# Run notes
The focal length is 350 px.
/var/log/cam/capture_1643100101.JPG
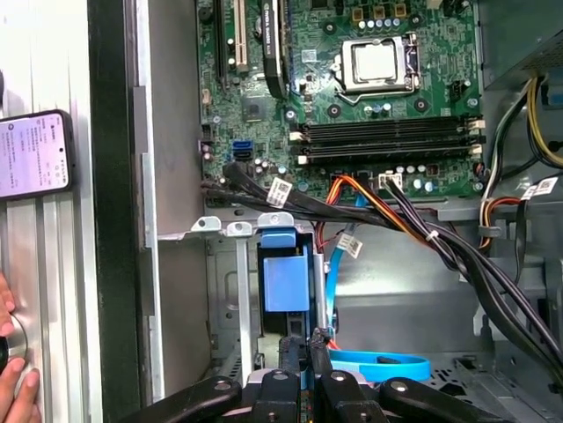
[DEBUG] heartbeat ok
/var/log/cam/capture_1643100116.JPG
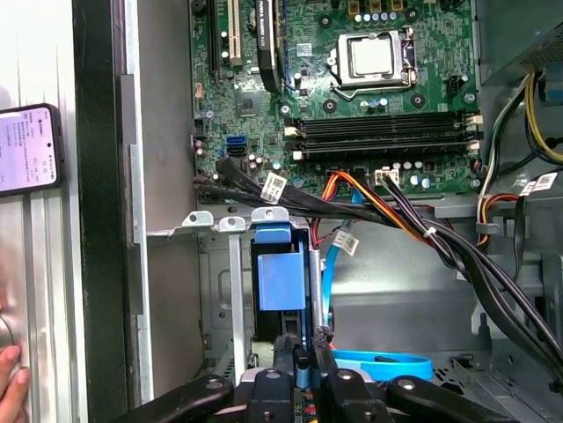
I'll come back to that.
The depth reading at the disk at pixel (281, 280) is 162 millimeters.
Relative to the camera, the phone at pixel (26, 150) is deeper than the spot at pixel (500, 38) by 54 millimeters.
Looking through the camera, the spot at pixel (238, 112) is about 305 millimeters away.
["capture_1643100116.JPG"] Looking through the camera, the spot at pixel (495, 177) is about 285 millimeters away.
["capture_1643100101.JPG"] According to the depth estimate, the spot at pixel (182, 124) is 273 millimeters from the camera.
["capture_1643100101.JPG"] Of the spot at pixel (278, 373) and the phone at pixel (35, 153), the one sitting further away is the phone at pixel (35, 153).
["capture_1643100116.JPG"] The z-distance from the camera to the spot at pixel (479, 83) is 304 millimeters.
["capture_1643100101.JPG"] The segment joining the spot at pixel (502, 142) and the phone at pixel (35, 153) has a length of 430 millimeters.
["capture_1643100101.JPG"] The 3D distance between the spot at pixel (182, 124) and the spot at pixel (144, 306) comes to 160 millimeters.
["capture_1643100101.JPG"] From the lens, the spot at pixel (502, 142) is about 293 millimeters away.
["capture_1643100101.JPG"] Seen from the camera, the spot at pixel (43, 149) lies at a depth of 335 millimeters.
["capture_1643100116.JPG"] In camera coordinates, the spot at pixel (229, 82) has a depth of 307 millimeters.
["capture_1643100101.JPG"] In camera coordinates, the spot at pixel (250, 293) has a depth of 175 millimeters.
